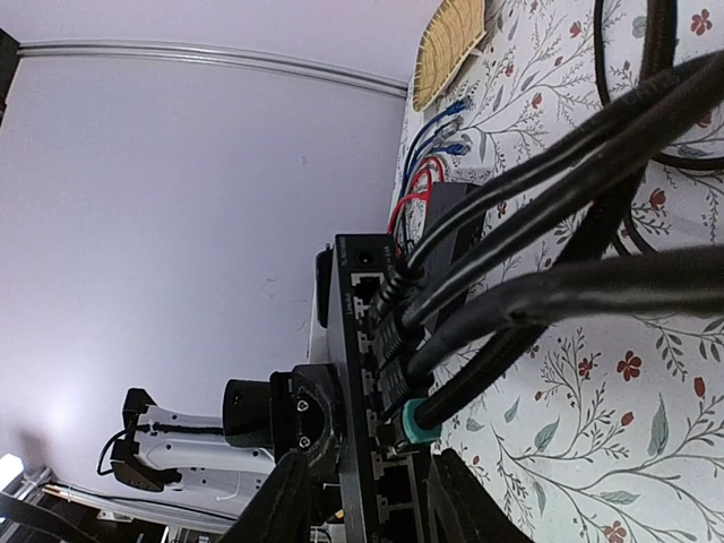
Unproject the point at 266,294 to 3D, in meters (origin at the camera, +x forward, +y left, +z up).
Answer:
(0.746, 0.193, -0.050)

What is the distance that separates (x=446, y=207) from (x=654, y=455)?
1.027 feet

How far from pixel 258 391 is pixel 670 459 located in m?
0.29

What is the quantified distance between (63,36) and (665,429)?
111.4 centimetres

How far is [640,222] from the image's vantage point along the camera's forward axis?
0.591ft

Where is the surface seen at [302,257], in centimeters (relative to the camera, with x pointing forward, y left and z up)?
(75.7, 12.2, 2.4)

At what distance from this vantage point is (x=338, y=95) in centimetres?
75.3

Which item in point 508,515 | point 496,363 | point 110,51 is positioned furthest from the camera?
point 110,51

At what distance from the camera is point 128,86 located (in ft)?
2.13

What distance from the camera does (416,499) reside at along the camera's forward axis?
0.347 ft

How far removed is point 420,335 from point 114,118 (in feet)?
2.74

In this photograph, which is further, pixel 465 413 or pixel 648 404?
pixel 465 413

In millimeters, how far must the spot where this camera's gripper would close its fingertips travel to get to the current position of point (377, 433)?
23

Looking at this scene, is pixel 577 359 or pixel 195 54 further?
pixel 195 54

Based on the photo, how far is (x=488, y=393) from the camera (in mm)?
311

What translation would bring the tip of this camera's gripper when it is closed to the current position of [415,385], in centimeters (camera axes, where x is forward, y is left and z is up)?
(0.2, -1.2, 2.3)

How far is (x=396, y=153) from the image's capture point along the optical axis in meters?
0.79

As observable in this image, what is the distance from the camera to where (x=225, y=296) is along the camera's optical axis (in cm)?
72.7

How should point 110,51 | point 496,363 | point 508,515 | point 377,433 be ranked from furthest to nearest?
point 110,51 → point 508,515 → point 377,433 → point 496,363

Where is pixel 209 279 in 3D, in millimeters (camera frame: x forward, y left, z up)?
(718, 303, -21)

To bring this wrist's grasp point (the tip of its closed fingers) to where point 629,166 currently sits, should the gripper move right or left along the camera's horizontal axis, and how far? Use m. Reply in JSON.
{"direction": "right", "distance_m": 0.040}

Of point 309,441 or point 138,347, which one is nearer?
point 309,441

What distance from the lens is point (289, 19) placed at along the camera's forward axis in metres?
0.58

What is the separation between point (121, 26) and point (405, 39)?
0.58 m

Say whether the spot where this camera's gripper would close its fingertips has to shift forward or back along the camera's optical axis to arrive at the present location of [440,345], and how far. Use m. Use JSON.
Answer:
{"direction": "back", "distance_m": 0.017}

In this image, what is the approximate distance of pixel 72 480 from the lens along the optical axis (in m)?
0.66

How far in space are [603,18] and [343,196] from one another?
60.6 cm
